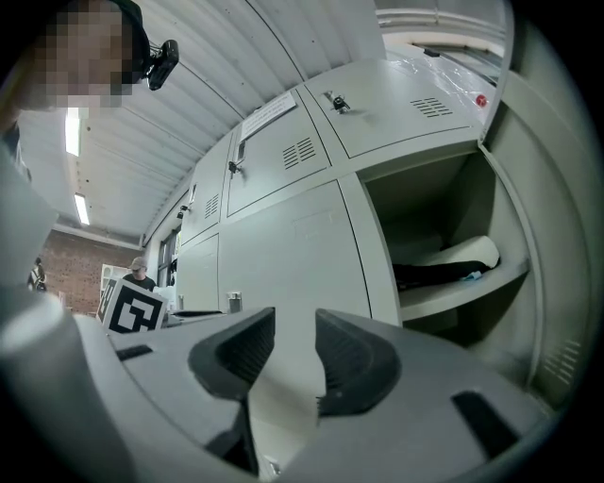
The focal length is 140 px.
Input: Estimate the camera's range to the open locker at (424, 216).
(A) 80 mm
(B) 422 mm
(C) 139 mm
(D) 242 mm
Output: B
Input: If I'm looking through this camera, how far away is point (174, 183)?
(A) 844 mm
(B) 1685 mm
Output: B
Input: What's the depth to point (344, 225)?
(A) 187 mm
(B) 39 mm
(C) 85 mm
(D) 18 mm
Output: A
Input: Depth check: which is nearer the camera, point (427, 209) or point (352, 333)?
(A) point (427, 209)
(B) point (352, 333)
Output: B
Input: So how far away from us is point (192, 149) in this picture?
(A) 1327 mm
(B) 654 mm
(C) 323 mm
(D) 159 mm
Output: A
Input: So which is further, point (329, 346) or point (425, 210)?
(A) point (329, 346)
(B) point (425, 210)
Output: B
